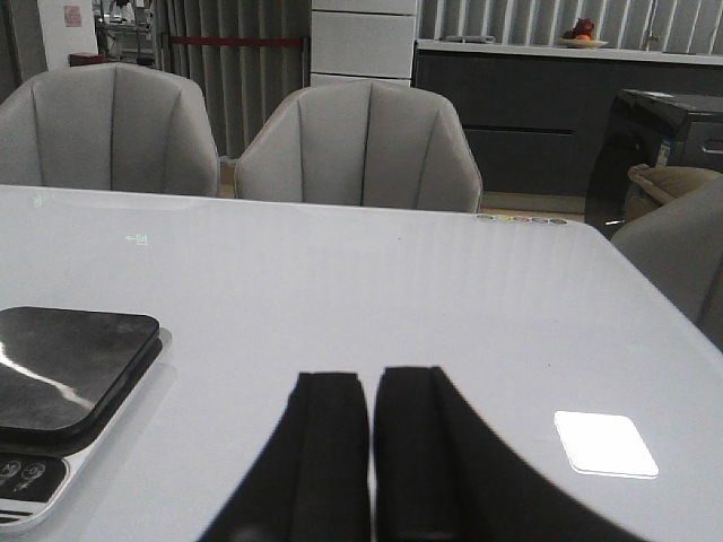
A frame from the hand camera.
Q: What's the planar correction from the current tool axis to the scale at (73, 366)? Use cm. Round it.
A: It's 20cm to the left and 14cm down in the gripper's frame.
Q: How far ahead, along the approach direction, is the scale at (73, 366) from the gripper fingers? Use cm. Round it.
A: Still 24cm.
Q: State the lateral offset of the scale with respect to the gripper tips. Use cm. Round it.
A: Estimate: 20cm to the left.
